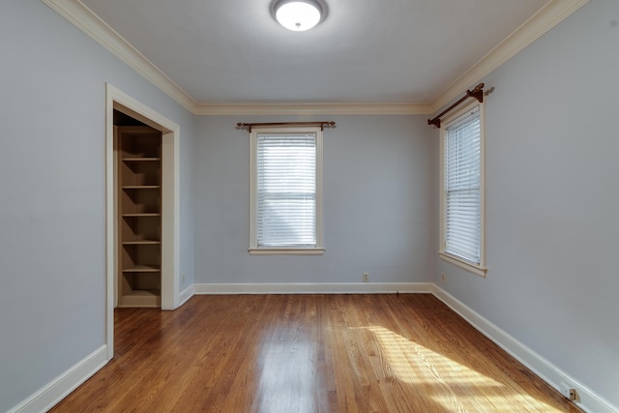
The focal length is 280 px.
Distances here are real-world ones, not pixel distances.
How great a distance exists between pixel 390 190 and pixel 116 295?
384 centimetres

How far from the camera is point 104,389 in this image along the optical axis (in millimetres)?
1929

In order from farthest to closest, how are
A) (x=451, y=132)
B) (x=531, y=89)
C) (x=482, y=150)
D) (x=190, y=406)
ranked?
1. (x=451, y=132)
2. (x=482, y=150)
3. (x=531, y=89)
4. (x=190, y=406)

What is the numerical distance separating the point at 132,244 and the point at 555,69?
461 cm

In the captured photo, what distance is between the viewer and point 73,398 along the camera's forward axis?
1.83 m

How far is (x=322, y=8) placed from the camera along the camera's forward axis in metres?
1.94

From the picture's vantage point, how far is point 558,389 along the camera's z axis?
189 cm

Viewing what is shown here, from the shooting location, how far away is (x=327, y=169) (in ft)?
13.0

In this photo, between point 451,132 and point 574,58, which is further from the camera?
point 451,132

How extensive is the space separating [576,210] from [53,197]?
10.9 feet

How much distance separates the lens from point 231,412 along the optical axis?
1.70 m

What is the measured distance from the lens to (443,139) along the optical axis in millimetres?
3631

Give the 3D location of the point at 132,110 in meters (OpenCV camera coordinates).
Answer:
(-1.64, -0.88, 2.59)

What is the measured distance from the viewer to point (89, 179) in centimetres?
208

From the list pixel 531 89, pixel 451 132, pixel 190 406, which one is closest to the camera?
pixel 190 406

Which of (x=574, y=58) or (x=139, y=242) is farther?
(x=139, y=242)

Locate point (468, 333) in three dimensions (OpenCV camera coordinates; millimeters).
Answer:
(1552, 1236, 2740)

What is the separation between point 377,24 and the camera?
2.13m

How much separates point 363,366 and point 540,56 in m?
2.69

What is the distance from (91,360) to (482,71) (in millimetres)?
4167

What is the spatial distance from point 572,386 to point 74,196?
3.54 meters

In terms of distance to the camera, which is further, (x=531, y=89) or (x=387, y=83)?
(x=387, y=83)

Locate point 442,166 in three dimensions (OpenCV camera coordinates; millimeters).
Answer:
(1729, -515, 3652)
